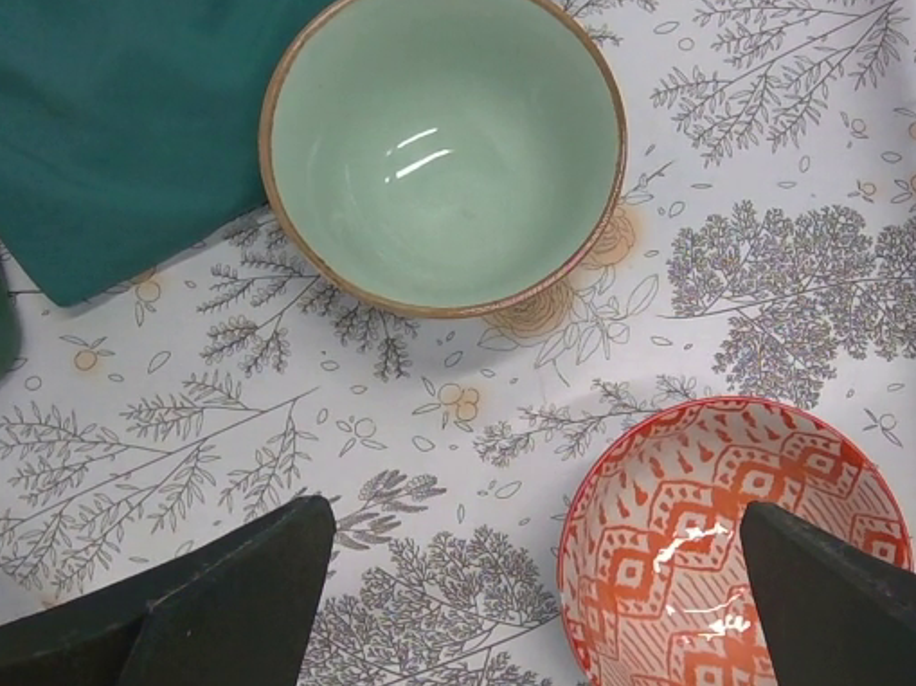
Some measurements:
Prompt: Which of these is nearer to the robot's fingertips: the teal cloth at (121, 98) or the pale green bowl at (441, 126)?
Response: From the fingertips, the nearer of the teal cloth at (121, 98) and the pale green bowl at (441, 126) is the pale green bowl.

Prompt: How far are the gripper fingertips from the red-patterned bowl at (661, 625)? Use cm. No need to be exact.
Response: Distance from the fingertips to the red-patterned bowl at (661, 625): 14 centimeters.

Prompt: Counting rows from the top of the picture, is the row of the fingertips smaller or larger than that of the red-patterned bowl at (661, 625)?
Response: The row number is smaller for the fingertips.

